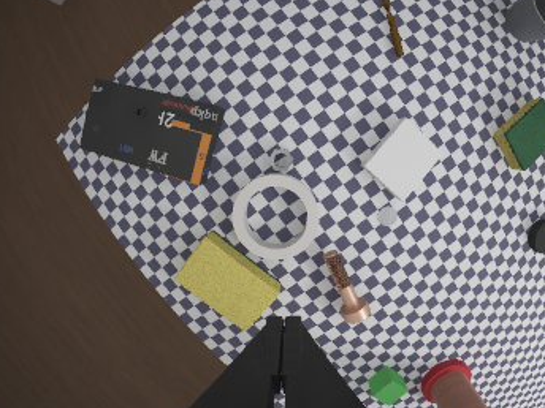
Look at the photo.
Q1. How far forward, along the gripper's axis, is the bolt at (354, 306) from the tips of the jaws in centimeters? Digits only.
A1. 24.8

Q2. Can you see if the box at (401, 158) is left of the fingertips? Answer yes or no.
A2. No.

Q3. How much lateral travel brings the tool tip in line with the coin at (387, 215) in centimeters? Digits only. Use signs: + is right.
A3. 11.5

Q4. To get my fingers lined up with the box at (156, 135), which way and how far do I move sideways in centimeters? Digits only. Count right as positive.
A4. -16.9

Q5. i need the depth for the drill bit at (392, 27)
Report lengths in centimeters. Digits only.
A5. 35.4

